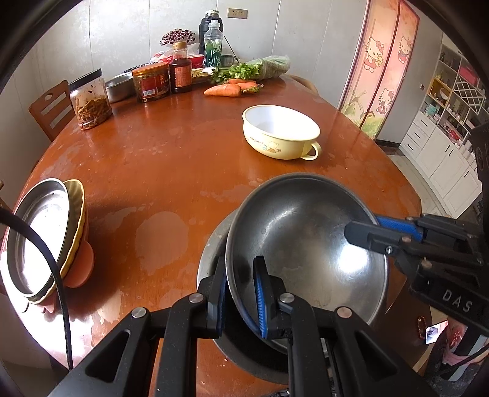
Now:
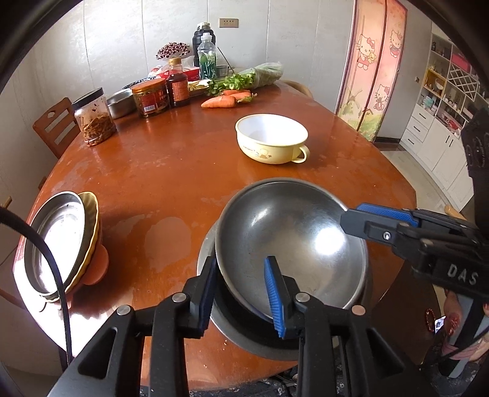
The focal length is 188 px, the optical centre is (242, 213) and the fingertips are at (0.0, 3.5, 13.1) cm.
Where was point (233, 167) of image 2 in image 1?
[235, 160]
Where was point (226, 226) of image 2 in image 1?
[241, 225]
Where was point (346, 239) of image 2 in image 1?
[367, 252]
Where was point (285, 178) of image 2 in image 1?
[310, 174]
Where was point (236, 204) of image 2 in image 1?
[255, 200]
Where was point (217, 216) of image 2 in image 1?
[221, 212]
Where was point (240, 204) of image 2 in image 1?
[259, 200]
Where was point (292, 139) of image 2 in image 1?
[303, 134]
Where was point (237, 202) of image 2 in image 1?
[255, 197]
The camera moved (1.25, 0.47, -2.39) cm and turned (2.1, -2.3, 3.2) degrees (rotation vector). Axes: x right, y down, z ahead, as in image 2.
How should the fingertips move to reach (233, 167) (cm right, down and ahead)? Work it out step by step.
In image 1: (235, 160)
Lens distortion: small
Without the rotation = (235, 160) rotated by (-2.1, 2.3, -3.2) degrees = (240, 168)
Parallax in x = 240 - 233 = 7 px, too small to triangulate
Depth by eye ≈ 27.2 cm
Right of the camera = (x - centre x) × depth / focal length = (233 - 242) × 27.2 / 188 = -1.3 cm
Down from the camera = (y - centre y) × depth / focal length = (167 - 213) × 27.2 / 188 = -6.7 cm
Offset = (right, down, depth) - fingertips = (-1.3, -6.7, 27.2) - (0.0, 3.5, 13.1) = (-1.3, -10.2, 14.1) cm
Would closing now pinch that exact spot? no
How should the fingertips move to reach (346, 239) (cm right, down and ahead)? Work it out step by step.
In image 1: (367, 252)
Lens distortion: too large to triangulate
Depth by eye ≈ 13.8 cm
Right of the camera ≈ 8.6 cm
Down from the camera ≈ 2.2 cm
Offset = (right, down, depth) - fingertips = (8.6, 2.2, 13.8) - (0.0, 3.5, 13.1) = (8.6, -1.3, 0.7) cm
Would closing now pinch that exact spot? no
